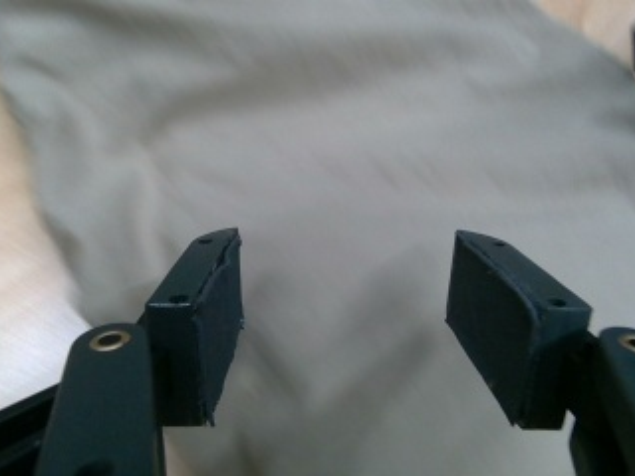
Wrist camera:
how far away is the spot at pixel [512, 356] from the camera in this shot
Roughly is fine. Answer in a sentence. The depth is 3 inches.
For this image, is the camera closer to the fabric at [330, 129] or not, when compared with the spot at pixel [441, 308]? Return a boolean. false
Estimate the camera's range to the spot at pixel [604, 167]. Roughly is fine. Answer in a sentence. I'd say 7 inches.
Q: distance between the fabric at [330, 129] and the spot at pixel [411, 356]? Roughly is fine. Tell me briefly. approx 4 inches
depth from camera for the spot at pixel [630, 403]
Roughly is fine. Tell me briefly. Depth: 2 inches.
Range to the spot at pixel [300, 361]? Roughly is fine. Answer in a sentence. That's 5 inches.
In three-dimensional space, how far apart are the spot at pixel [512, 125] and the spot at pixel [630, 403]? Roughly is fine. Tell me briefly. 6 inches
